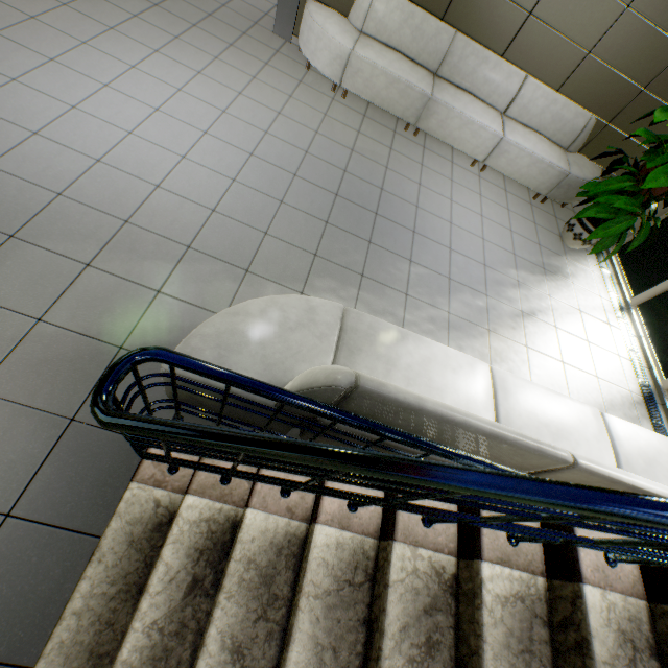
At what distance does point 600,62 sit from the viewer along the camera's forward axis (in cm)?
462

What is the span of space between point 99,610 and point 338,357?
1620mm

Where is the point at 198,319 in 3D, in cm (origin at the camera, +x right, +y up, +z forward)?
(-101, 10, 249)

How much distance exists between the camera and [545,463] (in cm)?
169

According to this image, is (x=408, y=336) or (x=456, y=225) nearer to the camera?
(x=408, y=336)

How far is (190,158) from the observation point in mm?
3248

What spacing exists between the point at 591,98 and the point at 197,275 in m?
6.21

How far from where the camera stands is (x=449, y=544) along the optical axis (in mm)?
1459

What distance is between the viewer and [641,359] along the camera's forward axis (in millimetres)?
4355

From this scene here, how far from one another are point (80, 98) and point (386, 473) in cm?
423

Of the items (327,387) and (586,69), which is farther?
(586,69)

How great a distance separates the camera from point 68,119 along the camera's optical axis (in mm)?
2951

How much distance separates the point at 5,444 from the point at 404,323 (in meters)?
2.89

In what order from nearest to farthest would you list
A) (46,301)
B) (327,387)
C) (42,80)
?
(327,387) < (46,301) < (42,80)

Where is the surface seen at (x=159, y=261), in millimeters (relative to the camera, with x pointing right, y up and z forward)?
(-1362, 565, 2602)

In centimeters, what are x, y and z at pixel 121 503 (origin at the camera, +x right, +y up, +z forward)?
(-107, -86, 169)

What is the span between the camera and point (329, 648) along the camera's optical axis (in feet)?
4.22

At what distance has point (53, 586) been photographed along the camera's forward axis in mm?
1594

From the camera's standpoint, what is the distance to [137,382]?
4.73 ft

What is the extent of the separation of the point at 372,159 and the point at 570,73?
325 centimetres

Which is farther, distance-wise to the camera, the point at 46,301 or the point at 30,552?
the point at 46,301

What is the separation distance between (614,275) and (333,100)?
5.05 m

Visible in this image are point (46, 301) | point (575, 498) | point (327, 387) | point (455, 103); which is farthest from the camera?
point (455, 103)
